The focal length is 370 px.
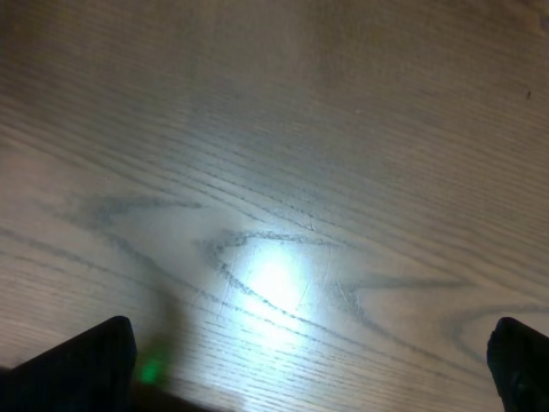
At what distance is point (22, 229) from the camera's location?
297 mm

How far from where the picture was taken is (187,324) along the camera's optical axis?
1.028 feet

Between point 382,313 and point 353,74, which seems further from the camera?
point 382,313

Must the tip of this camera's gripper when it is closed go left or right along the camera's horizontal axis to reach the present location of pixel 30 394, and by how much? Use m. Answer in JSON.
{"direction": "left", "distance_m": 0.049}

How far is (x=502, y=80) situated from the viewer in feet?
0.772

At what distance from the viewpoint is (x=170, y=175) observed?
0.899 feet

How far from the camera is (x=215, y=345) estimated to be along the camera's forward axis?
318 mm

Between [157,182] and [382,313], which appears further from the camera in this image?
[382,313]

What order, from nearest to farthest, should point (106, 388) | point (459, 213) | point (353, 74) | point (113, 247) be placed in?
point (106, 388) → point (353, 74) → point (459, 213) → point (113, 247)

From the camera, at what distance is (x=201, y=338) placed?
31.7cm

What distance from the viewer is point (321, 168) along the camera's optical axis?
0.264 m

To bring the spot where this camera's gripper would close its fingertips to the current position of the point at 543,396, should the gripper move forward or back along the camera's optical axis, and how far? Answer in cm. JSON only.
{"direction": "back", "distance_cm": 2.5}

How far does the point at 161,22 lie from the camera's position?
242 millimetres

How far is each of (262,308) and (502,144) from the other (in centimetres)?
22.0

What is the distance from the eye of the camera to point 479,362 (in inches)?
12.04

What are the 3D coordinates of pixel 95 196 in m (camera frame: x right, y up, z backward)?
(-0.130, 0.007, -0.283)

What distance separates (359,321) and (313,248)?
0.249ft

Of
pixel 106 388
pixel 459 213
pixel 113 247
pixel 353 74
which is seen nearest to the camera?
pixel 106 388

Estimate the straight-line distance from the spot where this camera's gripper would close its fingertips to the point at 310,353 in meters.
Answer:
0.239

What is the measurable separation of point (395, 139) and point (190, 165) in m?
0.146

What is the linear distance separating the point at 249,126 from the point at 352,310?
167 mm

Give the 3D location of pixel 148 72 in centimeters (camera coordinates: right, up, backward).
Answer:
(-8.3, 8.8, -25.3)

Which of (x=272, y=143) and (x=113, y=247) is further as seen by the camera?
(x=113, y=247)

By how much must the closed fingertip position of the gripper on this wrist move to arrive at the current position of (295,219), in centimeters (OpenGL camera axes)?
(0.8, 2.4, -18.3)

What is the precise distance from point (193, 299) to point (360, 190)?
0.520ft

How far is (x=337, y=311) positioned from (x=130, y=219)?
0.578ft

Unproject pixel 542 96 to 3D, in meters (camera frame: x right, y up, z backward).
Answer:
(0.183, 0.075, -0.236)
